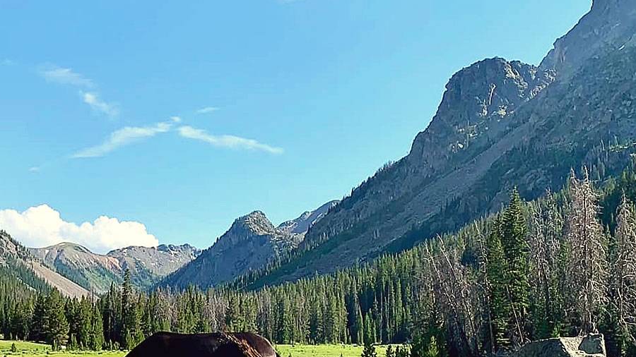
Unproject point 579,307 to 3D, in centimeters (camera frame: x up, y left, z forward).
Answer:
(-1388, -2619, 7082)

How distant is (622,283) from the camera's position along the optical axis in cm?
7330

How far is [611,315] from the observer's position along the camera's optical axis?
236 feet

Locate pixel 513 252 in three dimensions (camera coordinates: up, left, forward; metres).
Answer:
(-9.20, -21.83, 78.81)

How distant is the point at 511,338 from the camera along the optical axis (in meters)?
79.4

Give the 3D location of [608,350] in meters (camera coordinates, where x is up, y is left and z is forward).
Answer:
(-18.65, -29.57, 72.03)

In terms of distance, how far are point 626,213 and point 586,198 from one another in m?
14.1

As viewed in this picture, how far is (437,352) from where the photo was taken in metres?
77.2

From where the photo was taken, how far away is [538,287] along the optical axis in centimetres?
8257

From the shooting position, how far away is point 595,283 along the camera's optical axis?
69.0 metres

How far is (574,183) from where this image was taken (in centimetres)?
7971

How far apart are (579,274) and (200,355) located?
221 feet

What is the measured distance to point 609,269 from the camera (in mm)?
77646

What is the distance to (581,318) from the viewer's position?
71.3 meters
